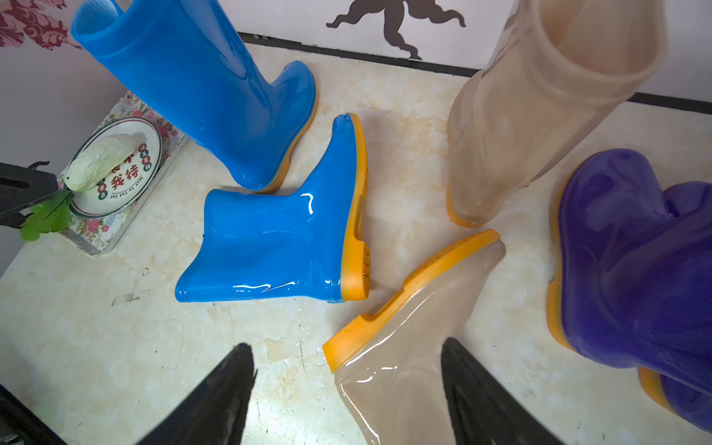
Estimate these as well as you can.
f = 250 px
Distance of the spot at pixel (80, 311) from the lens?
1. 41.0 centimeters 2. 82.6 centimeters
1

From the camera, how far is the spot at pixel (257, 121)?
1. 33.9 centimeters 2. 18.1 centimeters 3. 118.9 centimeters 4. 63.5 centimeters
1

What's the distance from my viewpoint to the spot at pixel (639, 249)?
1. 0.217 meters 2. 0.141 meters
1

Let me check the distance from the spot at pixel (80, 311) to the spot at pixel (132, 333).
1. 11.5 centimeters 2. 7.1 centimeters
1

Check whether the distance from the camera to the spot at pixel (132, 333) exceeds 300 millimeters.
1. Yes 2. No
1

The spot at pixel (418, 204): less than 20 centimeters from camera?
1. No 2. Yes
1

